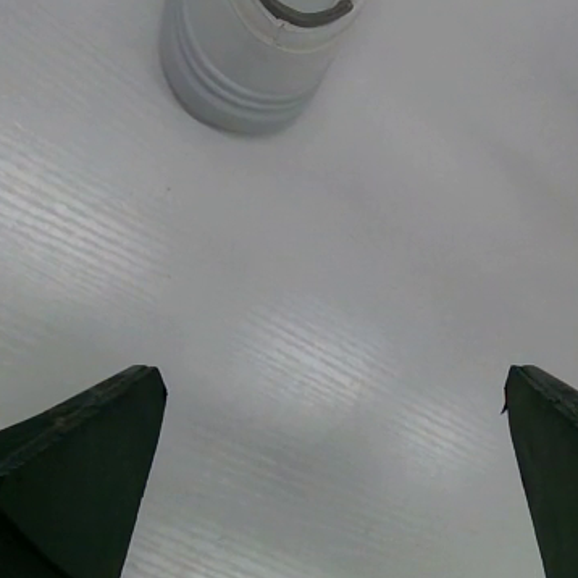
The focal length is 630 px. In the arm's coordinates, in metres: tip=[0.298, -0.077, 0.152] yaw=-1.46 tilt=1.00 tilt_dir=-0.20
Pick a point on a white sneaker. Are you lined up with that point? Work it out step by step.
White sneaker: at (254, 46)
Going straight down, the gripper lands at: (207, 359)
Gap right in the picture ≈ 0.003 m
Gap up in the picture ≈ 0.113 m
Picture right, in the arm's axes = (cos(yaw), sin(yaw)) = (cos(-1.46), sin(-1.46)) = (0.111, -0.994)
Picture up, in the arm's axes = (-sin(yaw), cos(yaw)) = (0.994, 0.111)
Move = gap right × picture right + gap up × picture up = 0.003 × (0.111, -0.994) + 0.113 × (0.994, 0.111) = (0.113, 0.010) m
Target = tip + move = (0.298, -0.077) + (0.113, 0.010) = (0.411, -0.067) m
Length of the move = √(0.113² + 0.010²) = 0.113 m
Lined up (within 0.02 m)? 0.113 ≥ 0.02, so no
